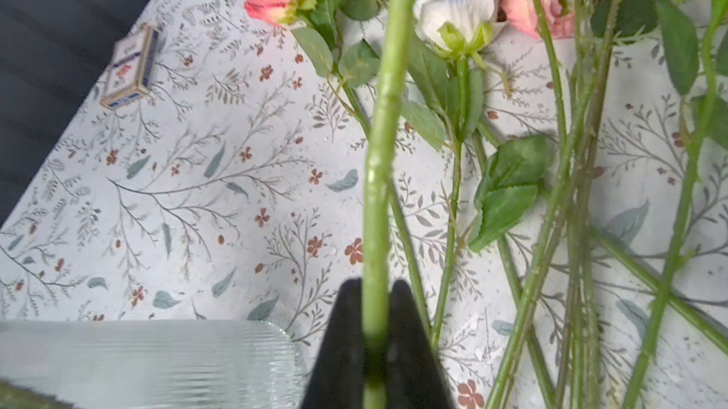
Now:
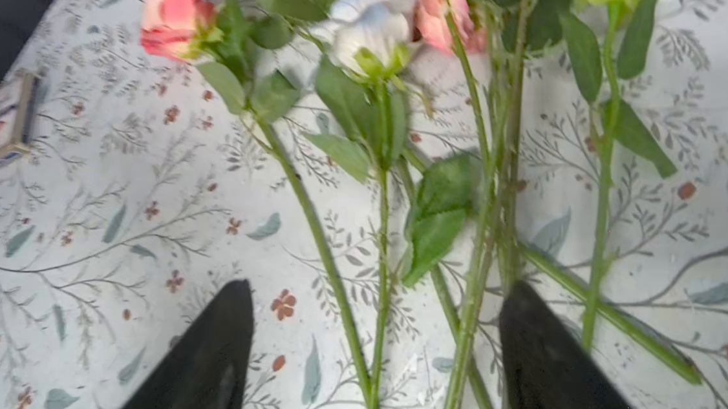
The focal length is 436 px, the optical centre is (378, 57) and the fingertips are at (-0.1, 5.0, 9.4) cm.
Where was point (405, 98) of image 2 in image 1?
[485, 76]
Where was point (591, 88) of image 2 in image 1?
[684, 81]
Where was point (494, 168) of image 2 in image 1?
[570, 149]
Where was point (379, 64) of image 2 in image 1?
[463, 39]
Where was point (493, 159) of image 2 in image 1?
[570, 141]
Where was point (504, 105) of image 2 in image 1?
[587, 90]
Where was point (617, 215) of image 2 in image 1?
[700, 213]
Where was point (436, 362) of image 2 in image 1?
[495, 324]
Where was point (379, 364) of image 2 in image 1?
[441, 317]
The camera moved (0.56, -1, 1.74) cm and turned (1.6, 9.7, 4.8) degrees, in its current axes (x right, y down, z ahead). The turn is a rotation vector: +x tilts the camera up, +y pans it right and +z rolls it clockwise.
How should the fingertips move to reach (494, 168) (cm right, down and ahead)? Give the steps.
Match in image 1: (570, 149)
Lens distortion: small
Corrected for the turn = (570, 149) rotated by (-1.6, -9.7, -4.8) degrees = (495, 143)
Parallax in y = 143 - 168 = -25 px
Pixels from centre = 143 - 57 = 86 px
Depth = (focal length * move down - pixels from centre * move ahead) / parallax = (436 * (-1) - 86 * 1.74) / (-25) = (-436 - 149.64) / (-25) = -585.64 / (-25) = 23.4 cm
Right of the camera ≈ 6.3 cm
Down from the camera ≈ 5.6 cm
Offset = (right, down, depth) - fingertips = (6.3, 5.6, 23.4) - (-0.1, 5.0, 9.4) = (6.4, 0.6, 14.0) cm
Would closing now pinch that exact spot? no
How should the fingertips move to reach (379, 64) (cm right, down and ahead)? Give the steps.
Match in image 1: (463, 39)
Lens distortion: small, but non-square pixels can throw off triangulation
Estimated depth ≈ 28.8 cm
Right of the camera = (x - centre x) * depth / focal length = (379 - 378) * 28.8 / 436 = 0.1 cm
Down from the camera = (y - centre y) * depth / focal length = (64 - 57) * 28.8 / 436 = 0.5 cm
Offset = (right, down, depth) - fingertips = (0.1, 0.5, 28.8) - (-0.1, 5.0, 9.4) = (0.2, -4.5, 19.4) cm
Would closing now pinch that exact spot? no
